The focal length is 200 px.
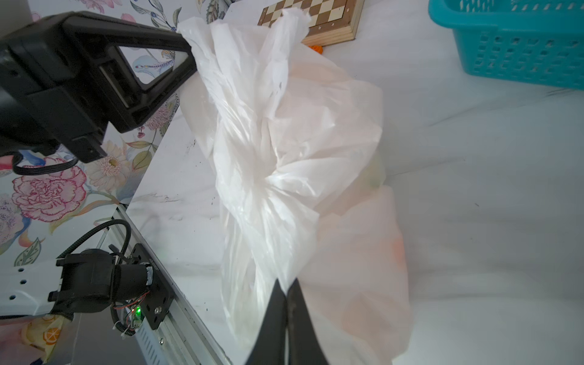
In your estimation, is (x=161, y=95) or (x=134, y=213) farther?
(x=134, y=213)

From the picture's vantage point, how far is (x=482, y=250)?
7.78 inches

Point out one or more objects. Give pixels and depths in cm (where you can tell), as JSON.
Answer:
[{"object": "fruit", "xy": [398, 249]}, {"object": "knot", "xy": [271, 176], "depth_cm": 10.0}]

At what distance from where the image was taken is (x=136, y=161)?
2.150 feet

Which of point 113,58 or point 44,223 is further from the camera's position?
point 44,223

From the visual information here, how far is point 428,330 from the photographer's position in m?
0.200

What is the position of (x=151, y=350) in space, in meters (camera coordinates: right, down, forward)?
(-0.245, 0.310, 0.379)

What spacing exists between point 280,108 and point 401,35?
326mm

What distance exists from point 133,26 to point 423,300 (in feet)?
1.098

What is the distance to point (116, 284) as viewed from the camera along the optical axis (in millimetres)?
370

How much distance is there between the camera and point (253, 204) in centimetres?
10.0

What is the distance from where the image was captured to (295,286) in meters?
0.083

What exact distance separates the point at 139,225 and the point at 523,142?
72.6cm

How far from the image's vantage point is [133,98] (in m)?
0.153

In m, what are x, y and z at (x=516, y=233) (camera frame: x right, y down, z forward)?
(0.216, 0.053, 0.190)

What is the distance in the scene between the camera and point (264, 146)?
10.4cm

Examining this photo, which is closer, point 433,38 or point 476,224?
point 476,224

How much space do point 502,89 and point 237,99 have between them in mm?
300
